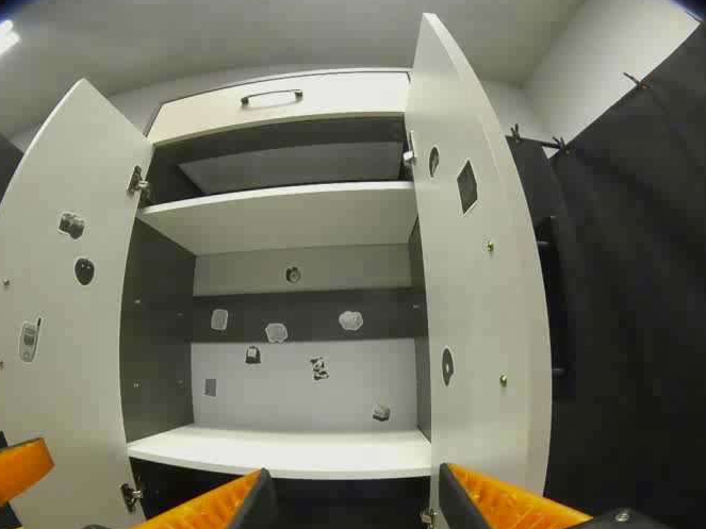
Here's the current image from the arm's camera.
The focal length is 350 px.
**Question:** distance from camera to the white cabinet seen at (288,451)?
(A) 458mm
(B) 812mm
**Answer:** (A) 458mm

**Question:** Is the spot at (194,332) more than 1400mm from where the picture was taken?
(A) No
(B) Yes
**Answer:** (A) No

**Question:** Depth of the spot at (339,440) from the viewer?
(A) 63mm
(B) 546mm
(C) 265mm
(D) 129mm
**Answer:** (B) 546mm

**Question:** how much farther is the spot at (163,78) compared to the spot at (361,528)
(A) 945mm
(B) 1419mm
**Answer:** (B) 1419mm

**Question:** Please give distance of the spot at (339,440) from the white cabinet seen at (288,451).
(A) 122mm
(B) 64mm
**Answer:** (A) 122mm

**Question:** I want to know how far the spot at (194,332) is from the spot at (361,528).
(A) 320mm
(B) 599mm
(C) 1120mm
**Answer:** (B) 599mm

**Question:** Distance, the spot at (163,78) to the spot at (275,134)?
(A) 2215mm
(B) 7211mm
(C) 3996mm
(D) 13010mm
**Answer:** (A) 2215mm

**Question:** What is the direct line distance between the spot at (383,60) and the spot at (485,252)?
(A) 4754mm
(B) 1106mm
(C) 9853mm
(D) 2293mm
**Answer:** (D) 2293mm

